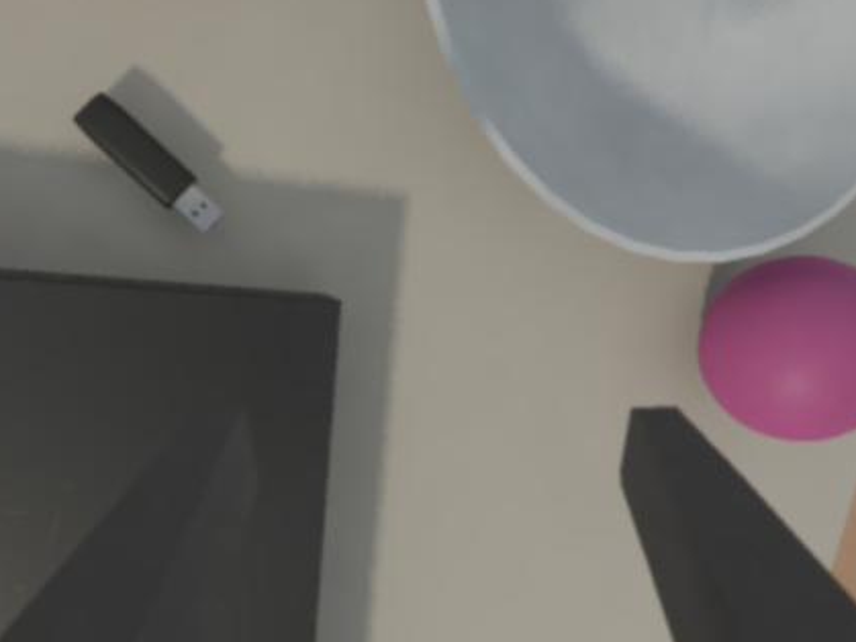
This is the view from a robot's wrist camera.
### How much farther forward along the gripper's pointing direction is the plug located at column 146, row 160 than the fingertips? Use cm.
about 10.2 centimeters

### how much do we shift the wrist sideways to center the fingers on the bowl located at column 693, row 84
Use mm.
right: 95 millimeters

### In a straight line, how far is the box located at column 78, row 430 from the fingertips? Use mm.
about 112 millimeters

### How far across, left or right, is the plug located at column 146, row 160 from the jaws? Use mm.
left: 82 millimeters

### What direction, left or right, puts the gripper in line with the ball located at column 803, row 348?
right

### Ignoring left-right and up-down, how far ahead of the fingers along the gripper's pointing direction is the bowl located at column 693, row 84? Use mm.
about 173 millimeters

